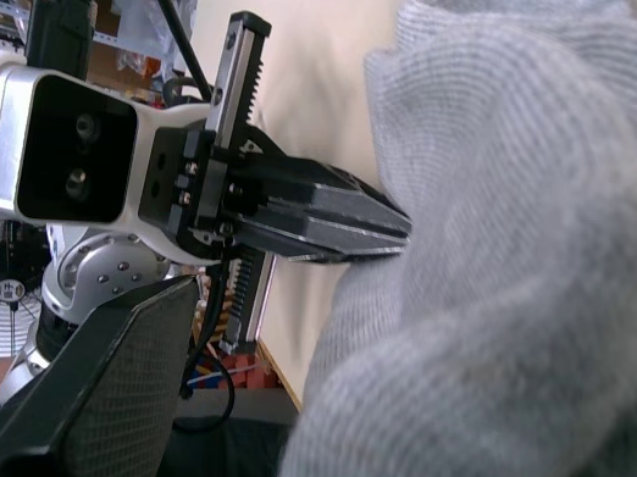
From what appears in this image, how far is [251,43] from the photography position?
164 mm

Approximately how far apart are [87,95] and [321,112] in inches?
4.45

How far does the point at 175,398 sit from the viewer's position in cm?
8.7

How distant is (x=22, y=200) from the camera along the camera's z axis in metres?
0.121

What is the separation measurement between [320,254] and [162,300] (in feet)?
0.178

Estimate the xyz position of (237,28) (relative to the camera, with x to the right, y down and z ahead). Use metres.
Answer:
(-0.027, -0.071, 0.162)

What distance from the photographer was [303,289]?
211 mm

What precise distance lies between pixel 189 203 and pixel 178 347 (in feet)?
0.269

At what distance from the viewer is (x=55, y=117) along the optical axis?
0.124m

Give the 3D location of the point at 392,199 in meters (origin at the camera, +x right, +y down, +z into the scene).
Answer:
(0.018, -0.010, 0.118)

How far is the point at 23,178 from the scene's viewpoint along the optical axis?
4.71 inches

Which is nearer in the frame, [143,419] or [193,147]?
[143,419]

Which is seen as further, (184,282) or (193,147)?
(193,147)

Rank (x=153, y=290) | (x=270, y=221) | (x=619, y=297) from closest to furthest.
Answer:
(x=619, y=297) < (x=153, y=290) < (x=270, y=221)

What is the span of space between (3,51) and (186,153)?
2.09 inches

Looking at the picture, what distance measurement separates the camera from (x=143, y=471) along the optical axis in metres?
0.073

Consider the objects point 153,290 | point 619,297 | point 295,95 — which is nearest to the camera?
point 619,297

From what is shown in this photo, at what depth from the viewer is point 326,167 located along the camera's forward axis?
133 millimetres

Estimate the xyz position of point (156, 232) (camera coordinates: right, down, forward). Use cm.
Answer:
(-5.9, -0.2, 17.9)

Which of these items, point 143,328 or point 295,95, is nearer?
point 143,328

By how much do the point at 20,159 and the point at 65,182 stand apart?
1.7 cm

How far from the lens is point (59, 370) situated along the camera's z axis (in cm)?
6.5

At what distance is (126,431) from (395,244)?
0.219 ft
